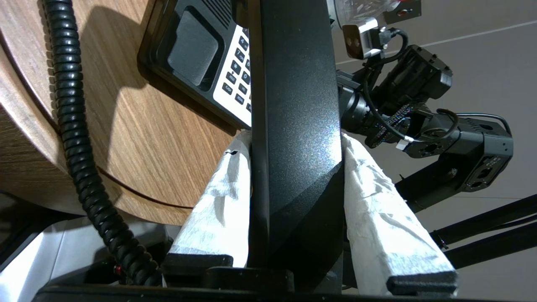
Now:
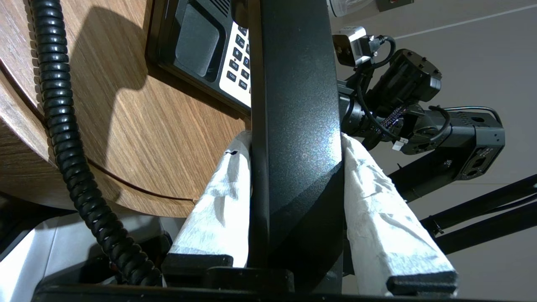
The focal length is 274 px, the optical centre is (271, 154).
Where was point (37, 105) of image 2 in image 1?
[51, 113]
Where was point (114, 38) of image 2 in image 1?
[127, 52]
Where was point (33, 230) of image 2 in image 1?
[42, 233]
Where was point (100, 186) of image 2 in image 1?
[107, 190]
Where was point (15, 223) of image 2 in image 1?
[25, 225]
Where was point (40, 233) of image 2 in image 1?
[48, 236]
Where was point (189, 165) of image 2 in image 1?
[195, 174]
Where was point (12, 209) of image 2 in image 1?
[22, 211]
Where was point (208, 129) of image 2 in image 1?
[214, 139]
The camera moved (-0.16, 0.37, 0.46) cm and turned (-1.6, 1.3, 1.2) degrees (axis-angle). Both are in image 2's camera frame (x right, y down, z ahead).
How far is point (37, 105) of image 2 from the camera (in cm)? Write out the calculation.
Same point in image 1: (51, 113)
Lens distortion: too large to triangulate
Estimated depth ≈ 16.5 cm
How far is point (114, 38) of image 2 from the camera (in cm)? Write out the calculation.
Same point in image 1: (127, 52)
Lens distortion: small
With the camera's turn undone = (127, 52) rotated by (1.6, -1.3, -1.2) degrees = (115, 45)
Disparity in y = 45 - 38 = 7 px, too small to triangulate
Estimated depth ≈ 21.1 cm
